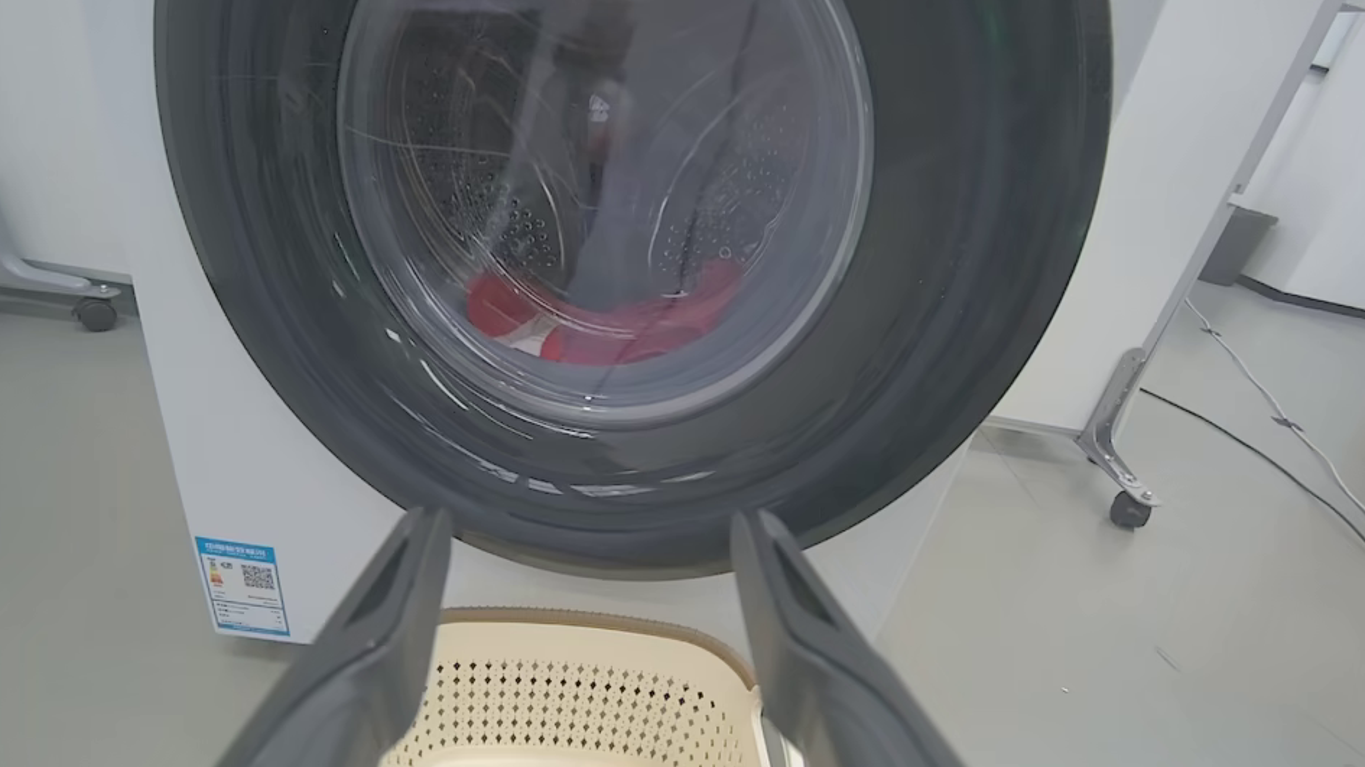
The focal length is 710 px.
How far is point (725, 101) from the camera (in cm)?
42.0
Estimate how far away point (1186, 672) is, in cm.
81.4
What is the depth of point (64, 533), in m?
0.743
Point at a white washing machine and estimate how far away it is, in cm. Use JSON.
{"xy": [605, 182], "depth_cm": 46.3}
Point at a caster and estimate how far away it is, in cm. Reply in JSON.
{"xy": [1125, 510], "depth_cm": 106.9}
